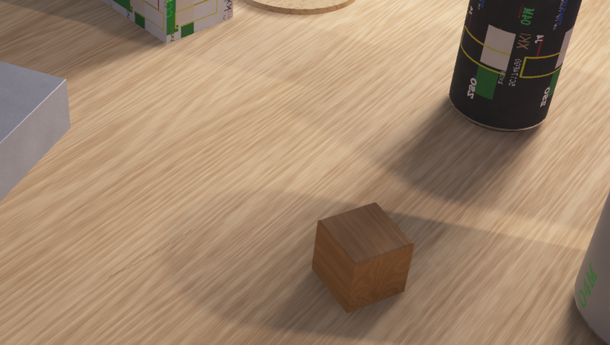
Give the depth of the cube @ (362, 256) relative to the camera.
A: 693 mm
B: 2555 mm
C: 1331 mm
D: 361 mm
D: 361 mm
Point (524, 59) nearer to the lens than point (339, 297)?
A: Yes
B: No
B: No
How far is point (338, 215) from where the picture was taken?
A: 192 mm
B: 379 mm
B: 379 mm
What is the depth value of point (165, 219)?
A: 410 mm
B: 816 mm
A: 410 mm
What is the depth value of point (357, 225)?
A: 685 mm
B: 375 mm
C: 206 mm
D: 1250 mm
B: 375 mm
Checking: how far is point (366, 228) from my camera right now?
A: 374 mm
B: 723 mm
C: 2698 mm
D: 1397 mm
A: 374 mm
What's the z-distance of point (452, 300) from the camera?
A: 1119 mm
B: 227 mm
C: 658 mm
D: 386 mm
D: 386 mm
